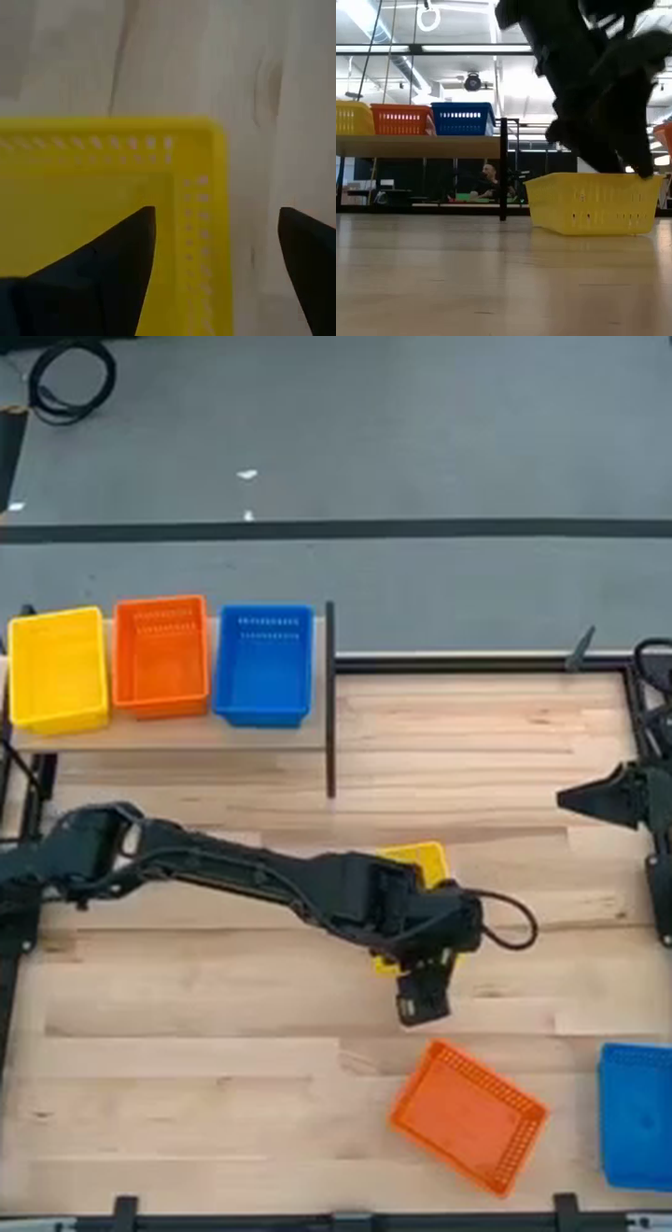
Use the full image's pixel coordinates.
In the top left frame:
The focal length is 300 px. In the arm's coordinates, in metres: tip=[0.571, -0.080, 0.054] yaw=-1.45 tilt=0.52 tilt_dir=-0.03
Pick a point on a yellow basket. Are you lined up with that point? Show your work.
Yellow basket: at (34, 195)
Where the gripper would land: (207, 222)
Gap right in the picture ≈ -0.088 m
Gap up in the picture ≈ 0.013 m
Picture right, in the arm's axes = (cos(yaw), sin(yaw)) = (cos(-1.45), sin(-1.45)) = (0.121, -0.993)
Picture up, in the arm's axes = (-sin(yaw), cos(yaw)) = (0.993, 0.121)
Move = gap right × picture right + gap up × picture up = -0.088 × (0.121, -0.993) + 0.013 × (0.993, 0.121) = (0.002, 0.089) m
New position = tip + move = (0.571, -0.080) + (0.002, 0.089) = (0.573, 0.009) m
Distance to move = √(0.002² + 0.089²) = 0.089 m
Lined up (within 0.02 m)? 0.089 ≥ 0.02, so no
